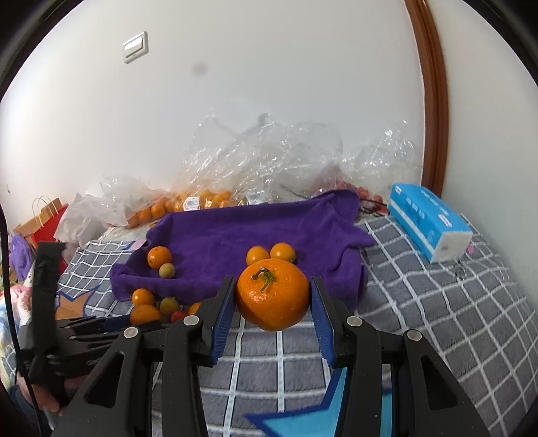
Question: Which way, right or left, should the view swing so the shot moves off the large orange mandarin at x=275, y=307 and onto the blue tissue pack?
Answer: right

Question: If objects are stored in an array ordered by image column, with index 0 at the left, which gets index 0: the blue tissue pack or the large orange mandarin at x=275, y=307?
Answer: the large orange mandarin

